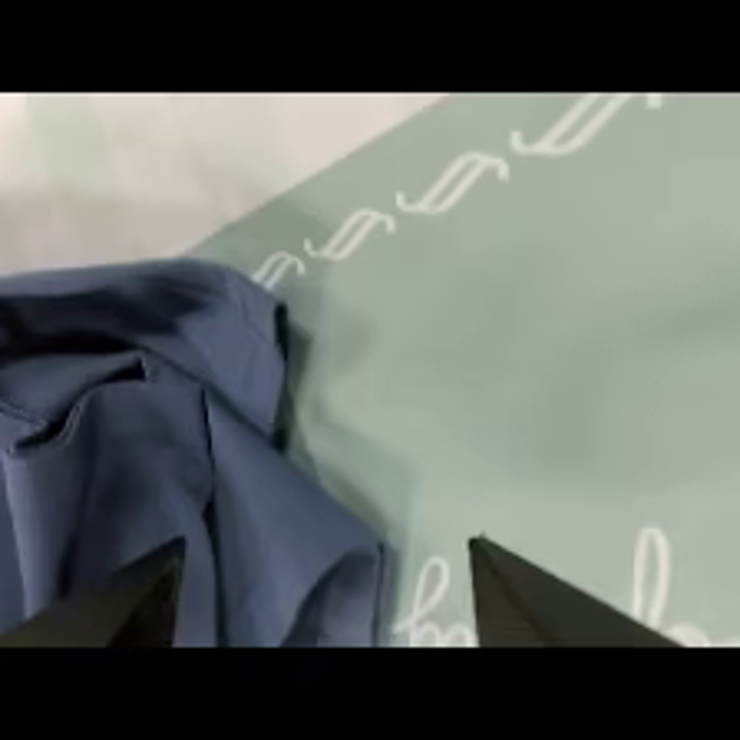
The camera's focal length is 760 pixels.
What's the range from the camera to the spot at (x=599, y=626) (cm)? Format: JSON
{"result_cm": 14.0}
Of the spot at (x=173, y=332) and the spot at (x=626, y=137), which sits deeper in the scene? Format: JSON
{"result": "spot at (x=173, y=332)"}
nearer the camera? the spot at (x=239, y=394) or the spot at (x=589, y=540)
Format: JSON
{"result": "spot at (x=589, y=540)"}
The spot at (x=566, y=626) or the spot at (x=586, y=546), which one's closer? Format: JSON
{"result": "spot at (x=566, y=626)"}
